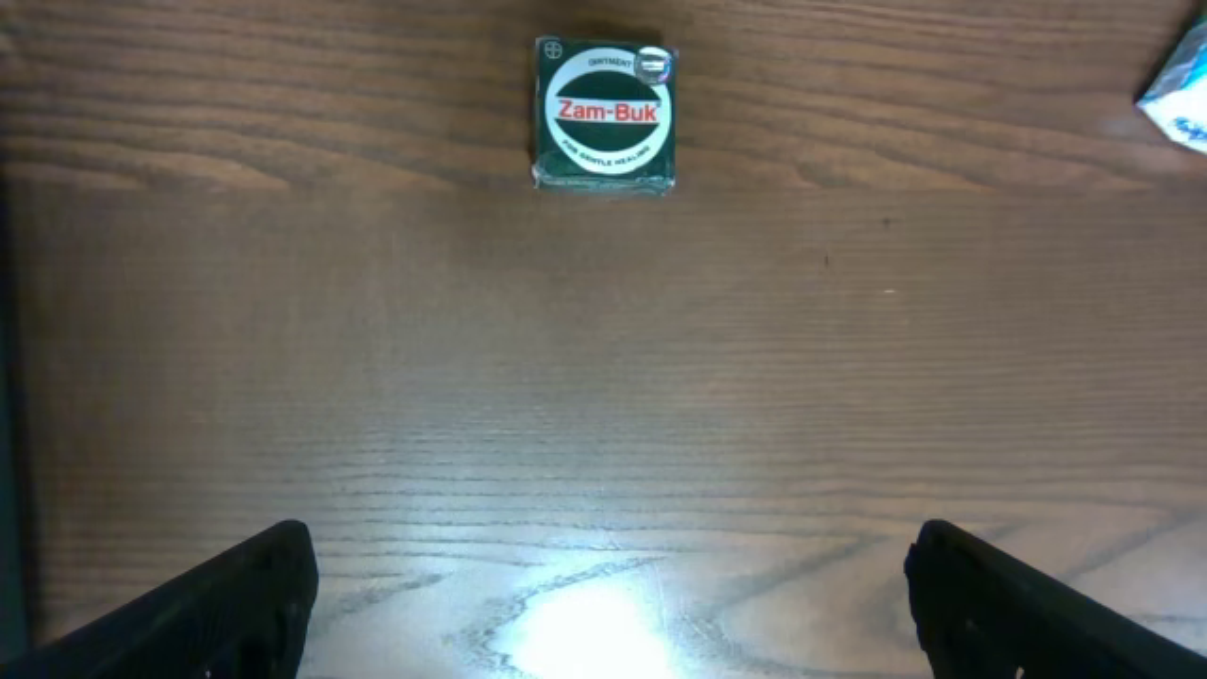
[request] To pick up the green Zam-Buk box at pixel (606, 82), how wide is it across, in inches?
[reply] 2.4 in
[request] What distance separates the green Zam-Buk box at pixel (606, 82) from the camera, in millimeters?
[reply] 270 mm
